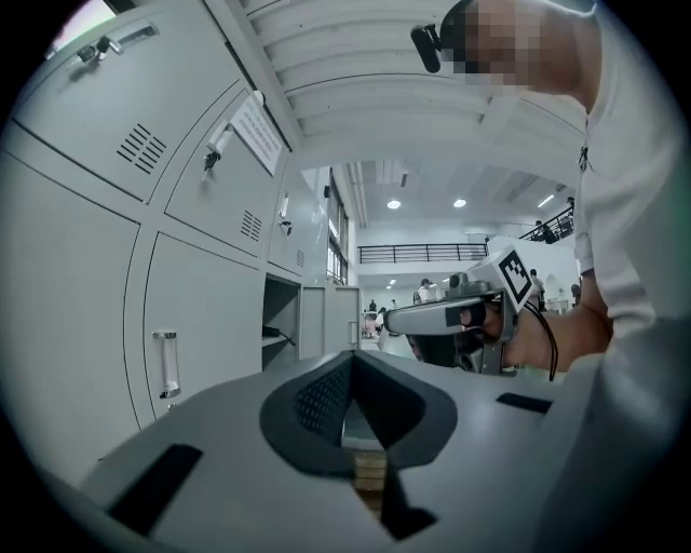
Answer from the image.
how far away is the surface at 470,325 from the camera in this shot
Answer in feet. Return JSON.
Answer: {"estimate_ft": 0.5}
how far away is the surface at 425,205 from the camera in this shot
Answer in feet. Return JSON.
Answer: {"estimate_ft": 18.3}
how far away is the surface at 479,190 from the camera in this shot
Answer in feet. Return JSON.
Answer: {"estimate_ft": 14.2}
how far away is the surface at 275,279 from the camera in this shot
Answer in feet. Return JSON.
Answer: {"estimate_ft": 1.7}
how far away is the surface at 444,244 from the camera in this shot
Answer in feet. Return JSON.
Answer: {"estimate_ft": 20.4}
how far away is the surface at 468,327 from the camera in this shot
Answer in feet. Return JSON.
Answer: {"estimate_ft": 0.5}
Compute the depth of the surface at 484,223 in camera coordinates. Answer in feet. Return JSON.
Answer: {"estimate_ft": 19.3}
distance from the surface at 479,190 to the surface at 444,244? Answer in feet. Return JSON.
Answer: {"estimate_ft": 8.4}
